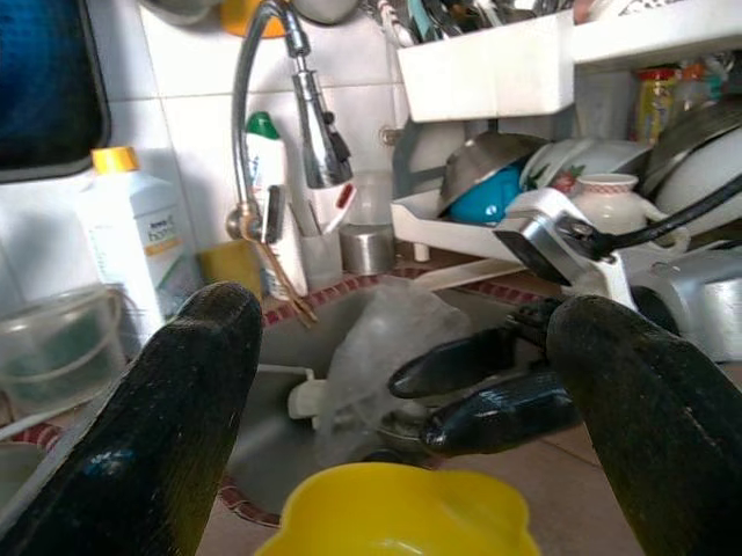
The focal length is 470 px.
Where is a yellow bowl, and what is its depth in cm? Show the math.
Pixel: (400, 512)
Edge pixels: (284, 509), (528, 509)
Span in pixels = 528 - 284 = 244 px
Actual span ~ 11.1 cm
Distance = focal length * actual span / span in pixels = 470 * 11.1 / 244 = 21.4 cm
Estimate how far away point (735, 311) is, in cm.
22.7
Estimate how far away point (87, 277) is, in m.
0.526
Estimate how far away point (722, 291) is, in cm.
22.7
